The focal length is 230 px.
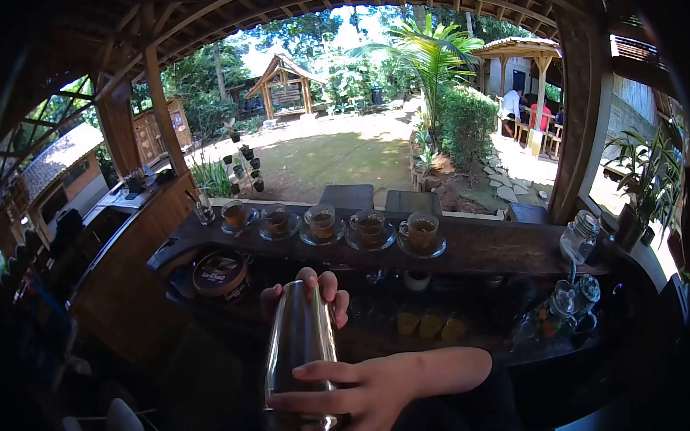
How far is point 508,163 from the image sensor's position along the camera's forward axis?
3223 mm

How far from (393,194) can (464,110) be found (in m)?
1.87

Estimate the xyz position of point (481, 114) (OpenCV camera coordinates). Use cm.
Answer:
(167.1, -124.4, 229.3)

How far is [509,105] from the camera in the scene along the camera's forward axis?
3832 millimetres

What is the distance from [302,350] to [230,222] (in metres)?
0.65

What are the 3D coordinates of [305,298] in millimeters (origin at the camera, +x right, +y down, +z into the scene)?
(-41, 87, 230)

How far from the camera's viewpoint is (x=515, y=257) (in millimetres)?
523

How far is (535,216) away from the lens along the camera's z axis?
101.0 centimetres

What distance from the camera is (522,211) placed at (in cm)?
106.9

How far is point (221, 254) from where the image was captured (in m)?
0.71

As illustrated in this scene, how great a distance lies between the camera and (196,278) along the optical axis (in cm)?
63.3

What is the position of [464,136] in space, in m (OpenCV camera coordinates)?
(1.495, -0.992, 2.520)

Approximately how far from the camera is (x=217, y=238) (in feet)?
2.38

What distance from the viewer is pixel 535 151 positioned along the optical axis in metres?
3.25
